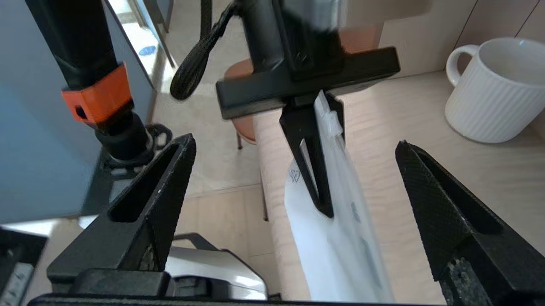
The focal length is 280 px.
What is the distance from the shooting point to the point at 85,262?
6.3cm

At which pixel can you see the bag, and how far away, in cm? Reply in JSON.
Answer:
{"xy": [336, 242], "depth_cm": 16.5}

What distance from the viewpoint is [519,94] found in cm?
28.8

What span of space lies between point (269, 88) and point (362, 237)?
0.088 metres

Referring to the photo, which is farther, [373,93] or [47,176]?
[47,176]

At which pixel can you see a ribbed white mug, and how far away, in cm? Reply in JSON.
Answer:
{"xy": [494, 89], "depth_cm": 29.9}

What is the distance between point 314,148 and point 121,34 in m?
1.558

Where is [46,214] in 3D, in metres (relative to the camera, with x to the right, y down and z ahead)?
(-0.950, 0.261, 1.129)

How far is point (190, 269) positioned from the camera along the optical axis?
2.566ft

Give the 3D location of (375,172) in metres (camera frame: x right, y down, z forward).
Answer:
(0.126, 0.025, 0.341)

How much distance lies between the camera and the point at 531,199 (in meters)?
0.304

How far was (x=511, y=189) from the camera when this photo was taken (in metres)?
0.313

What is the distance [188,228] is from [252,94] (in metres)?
1.106

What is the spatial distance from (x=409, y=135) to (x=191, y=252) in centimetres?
70.0

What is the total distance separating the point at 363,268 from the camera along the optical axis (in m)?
0.127

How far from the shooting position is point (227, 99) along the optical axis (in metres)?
0.144

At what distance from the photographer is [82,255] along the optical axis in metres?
0.064

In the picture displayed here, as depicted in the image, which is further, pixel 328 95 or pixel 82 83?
pixel 82 83

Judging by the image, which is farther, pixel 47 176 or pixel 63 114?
pixel 47 176
